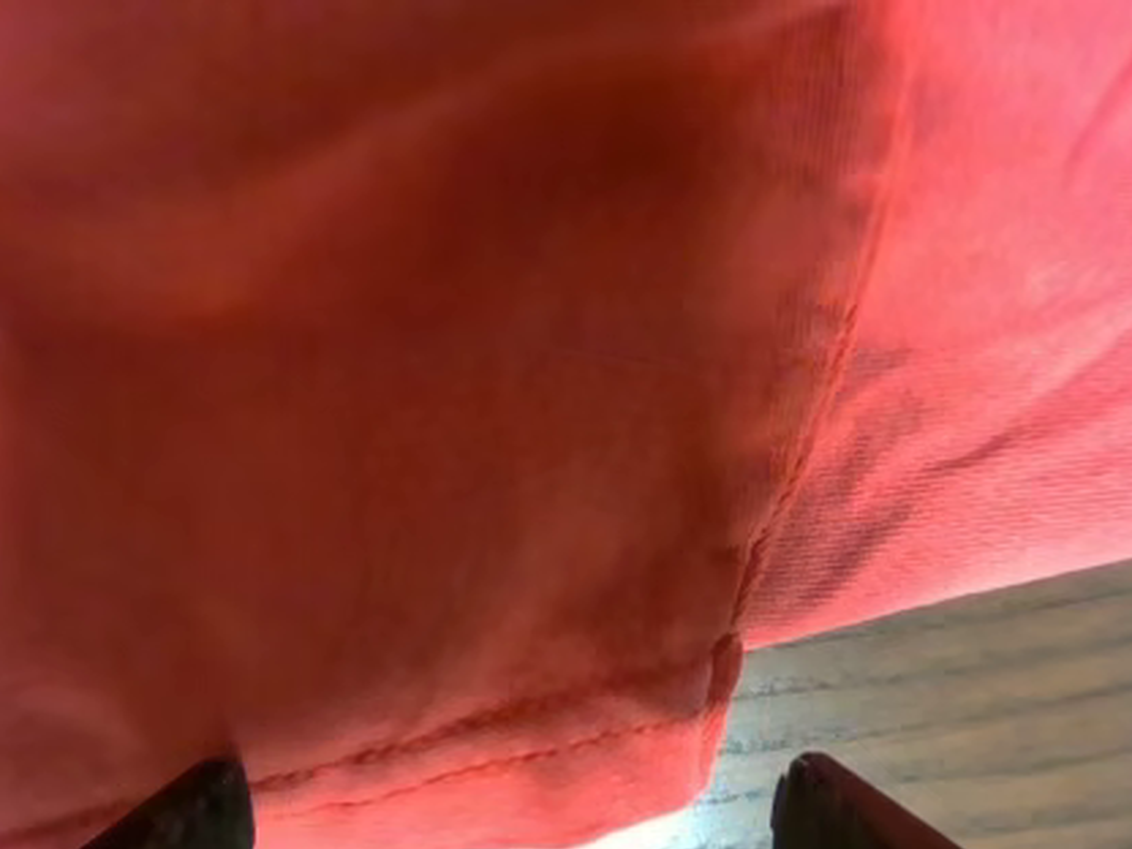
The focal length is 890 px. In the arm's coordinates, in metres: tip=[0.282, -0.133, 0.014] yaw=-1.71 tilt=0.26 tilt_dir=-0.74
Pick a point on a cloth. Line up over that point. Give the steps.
Cloth: pixel (319, 376)
Spot straight below the gripper: (484, 712)
Offset right in the image ≈ -0.020 m
Offset up in the image ≈ 0.044 m
Image right, in the arm's axes = (cos(yaw), sin(yaw)) = (cos(-1.71), sin(-1.71)) = (-0.139, -0.990)
Image up, in the arm's axes = (-sin(yaw), cos(yaw)) = (0.990, -0.139)
Move = offset right × image right + offset up × image up = -0.020 × (-0.139, -0.990) + 0.044 × (0.990, -0.139) = (0.046, 0.014) m
Goal = tip + move = (0.282, -0.133) + (0.046, 0.014) = (0.328, -0.119) m
Distance to move = √(0.046² + 0.014²) = 0.048 m
Lined up already (within 0.02 m)? 0.048 ≥ 0.02, so no
